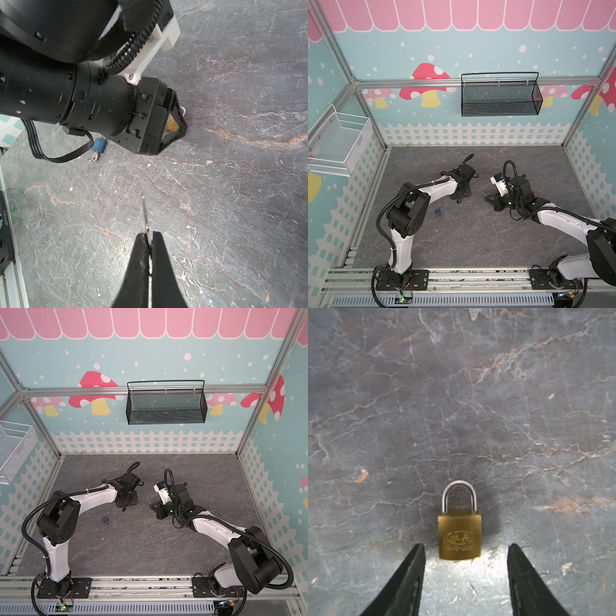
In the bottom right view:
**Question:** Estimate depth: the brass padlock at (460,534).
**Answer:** 0.096 m

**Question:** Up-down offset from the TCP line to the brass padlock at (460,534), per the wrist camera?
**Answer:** 0.008 m up

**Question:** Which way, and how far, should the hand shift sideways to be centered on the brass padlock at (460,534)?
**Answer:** 0.002 m to the left

